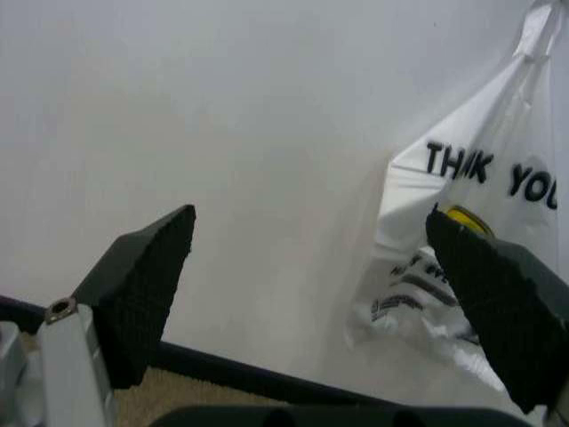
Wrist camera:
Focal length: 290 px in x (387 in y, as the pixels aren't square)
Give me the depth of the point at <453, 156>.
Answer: 15.1in.
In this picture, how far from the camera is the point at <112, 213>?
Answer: 17.7in.
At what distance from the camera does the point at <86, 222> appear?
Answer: 17.9in.
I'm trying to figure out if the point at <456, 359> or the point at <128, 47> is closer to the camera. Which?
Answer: The point at <128, 47>.
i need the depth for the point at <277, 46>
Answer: 14.6in.
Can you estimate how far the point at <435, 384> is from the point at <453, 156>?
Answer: 14.9in.
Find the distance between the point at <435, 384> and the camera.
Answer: 22.8in.
